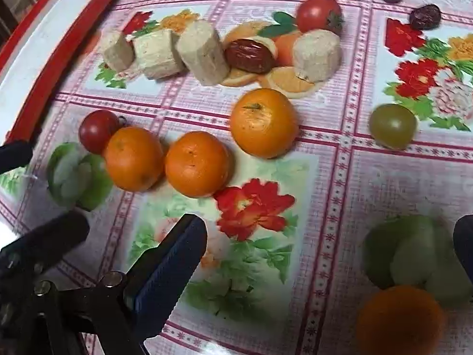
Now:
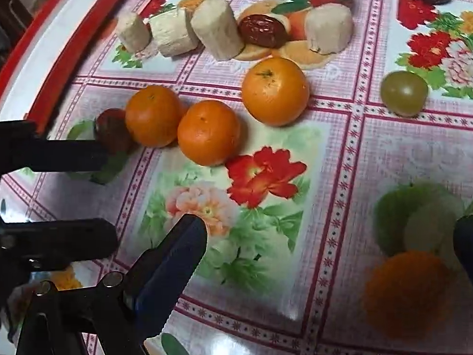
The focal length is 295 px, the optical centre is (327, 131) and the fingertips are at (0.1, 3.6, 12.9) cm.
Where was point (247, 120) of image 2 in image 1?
[234, 151]
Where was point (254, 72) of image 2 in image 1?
[242, 105]
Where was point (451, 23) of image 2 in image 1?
[439, 50]
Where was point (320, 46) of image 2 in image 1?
[307, 75]
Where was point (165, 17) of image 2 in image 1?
[150, 39]
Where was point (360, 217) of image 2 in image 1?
[349, 249]
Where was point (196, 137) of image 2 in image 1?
[184, 171]
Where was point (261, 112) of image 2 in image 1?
[249, 145]
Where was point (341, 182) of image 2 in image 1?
[330, 215]
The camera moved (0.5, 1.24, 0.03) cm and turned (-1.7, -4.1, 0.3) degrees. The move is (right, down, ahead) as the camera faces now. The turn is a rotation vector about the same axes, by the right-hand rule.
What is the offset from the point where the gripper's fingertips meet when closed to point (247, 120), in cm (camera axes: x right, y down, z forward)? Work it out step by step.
Same point in image 1: (234, 151)
Lens distortion: small
Without the rotation = (234, 151) rotated by (1.7, 4.1, -0.3) degrees = (257, 142)
Disparity in y = 142 - 120 = 22 px
Pixels from centre = 142 - 131 = 11 px
Depth = (focal length × move down - pixels from centre × move ahead) / disparity = (295 × 1.24 - 11 × 0.03) / 22 = (365.8 - 0.33) / 22 = 365.47 / 22 = 16.6 cm
Right of the camera ≈ -4.7 cm
Down from the camera ≈ -0.6 cm
Offset = (right, down, depth) - fingertips = (-4.7, -0.6, 16.6) - (0.1, 3.6, 12.9) = (-4.8, -4.2, 3.7) cm
Is that point where the fingertips would close? no
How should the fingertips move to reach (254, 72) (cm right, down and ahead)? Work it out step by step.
Same point in image 1: (242, 105)
Lens distortion: small
Without the rotation = (242, 105) rotated by (1.7, 4.1, -0.3) degrees = (264, 97)
Disparity in y = 97 - 72 = 25 px
Pixels from centre = 97 - 131 = -34 px
Depth = (focal length × move down - pixels from centre × move ahead) / disparity = (295 × 1.24 - (-34) × 0.03) / 25 = (365.8 - (-1.02)) / 25 = 366.82 / 25 = 14.7 cm
Right of the camera ≈ -3.8 cm
Down from the camera ≈ -3.0 cm
Offset = (right, down, depth) - fingertips = (-3.8, -3.0, 14.7) - (0.1, 3.6, 12.9) = (-3.9, -6.6, 1.8) cm
Is that point where the fingertips would close? no
